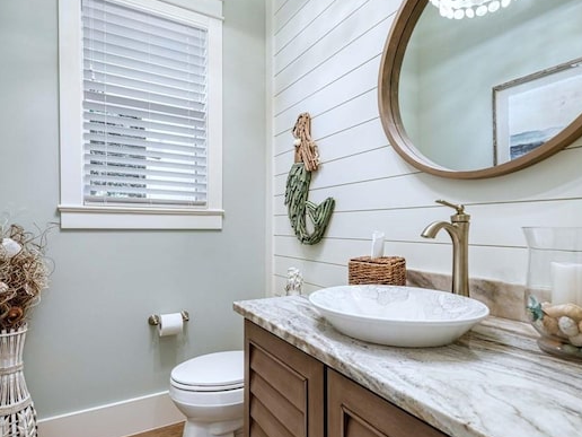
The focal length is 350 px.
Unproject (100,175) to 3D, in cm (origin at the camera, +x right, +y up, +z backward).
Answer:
(-100, 23, -177)

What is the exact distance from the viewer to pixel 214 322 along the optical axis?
2077mm

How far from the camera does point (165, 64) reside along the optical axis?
77.0 inches

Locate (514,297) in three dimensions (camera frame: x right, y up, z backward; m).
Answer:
(0.60, -0.21, -0.98)

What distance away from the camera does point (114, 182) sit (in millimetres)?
1801

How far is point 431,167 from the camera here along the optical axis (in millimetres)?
1180

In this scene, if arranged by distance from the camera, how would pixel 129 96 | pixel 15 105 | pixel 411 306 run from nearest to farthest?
pixel 411 306
pixel 15 105
pixel 129 96

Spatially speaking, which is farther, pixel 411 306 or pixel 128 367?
pixel 128 367

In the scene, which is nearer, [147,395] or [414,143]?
[414,143]

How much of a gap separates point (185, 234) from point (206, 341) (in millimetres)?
659

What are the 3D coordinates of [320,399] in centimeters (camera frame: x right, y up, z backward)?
(7, -41, -79)

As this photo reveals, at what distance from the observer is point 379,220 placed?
1.41 meters

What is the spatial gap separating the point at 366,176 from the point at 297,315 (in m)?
0.70

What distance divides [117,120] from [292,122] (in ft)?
3.15

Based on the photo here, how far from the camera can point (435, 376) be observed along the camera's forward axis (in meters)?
0.64

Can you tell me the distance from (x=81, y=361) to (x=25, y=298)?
0.48 m

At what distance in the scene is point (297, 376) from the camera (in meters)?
0.87

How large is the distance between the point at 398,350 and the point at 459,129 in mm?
757

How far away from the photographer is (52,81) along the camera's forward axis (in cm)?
166

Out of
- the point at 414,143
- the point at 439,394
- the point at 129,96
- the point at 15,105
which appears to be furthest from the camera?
the point at 129,96

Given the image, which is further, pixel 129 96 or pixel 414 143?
pixel 129 96

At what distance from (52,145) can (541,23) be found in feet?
6.49

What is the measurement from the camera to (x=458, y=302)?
3.09ft
